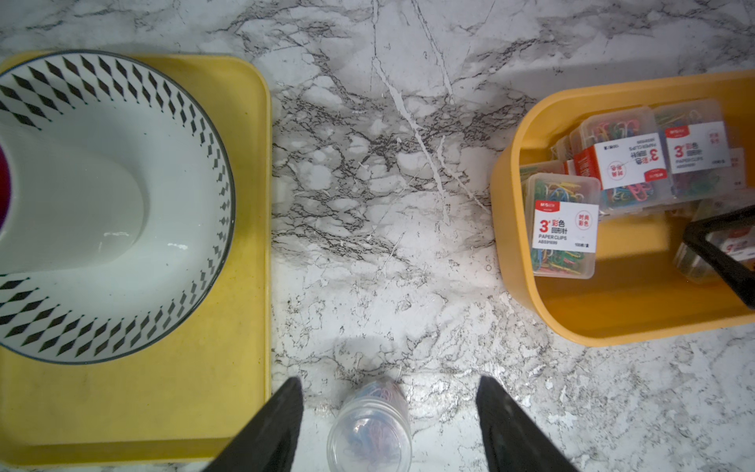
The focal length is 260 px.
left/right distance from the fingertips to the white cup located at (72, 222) 187 mm left
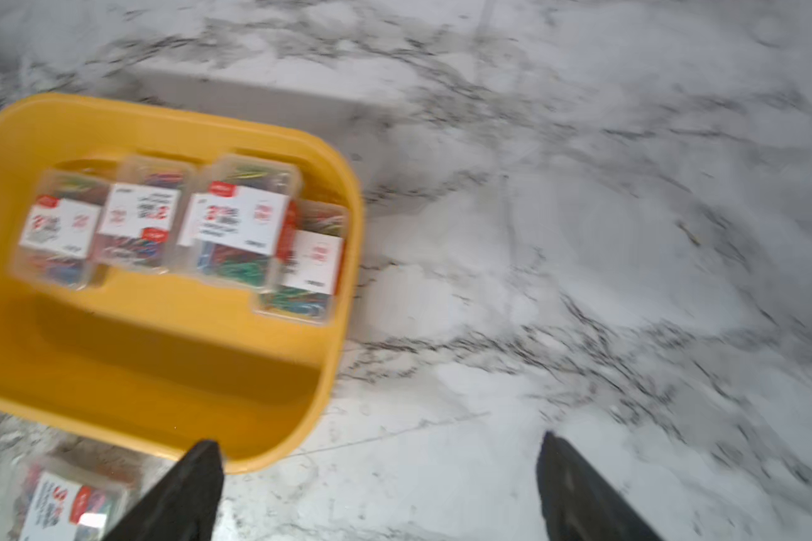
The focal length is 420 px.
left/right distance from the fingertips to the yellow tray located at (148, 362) 155 mm left
